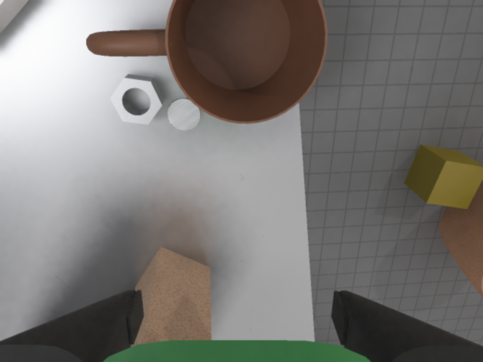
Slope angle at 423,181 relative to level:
90 degrees
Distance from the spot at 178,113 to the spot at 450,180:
18.0 centimeters
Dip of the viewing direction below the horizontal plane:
64 degrees
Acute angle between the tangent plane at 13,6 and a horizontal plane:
90 degrees
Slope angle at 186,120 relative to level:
0 degrees
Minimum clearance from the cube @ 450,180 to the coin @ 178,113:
15.5 centimeters
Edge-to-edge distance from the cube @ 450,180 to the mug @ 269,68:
11.4 centimeters
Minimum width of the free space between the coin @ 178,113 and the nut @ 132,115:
0.4 centimeters
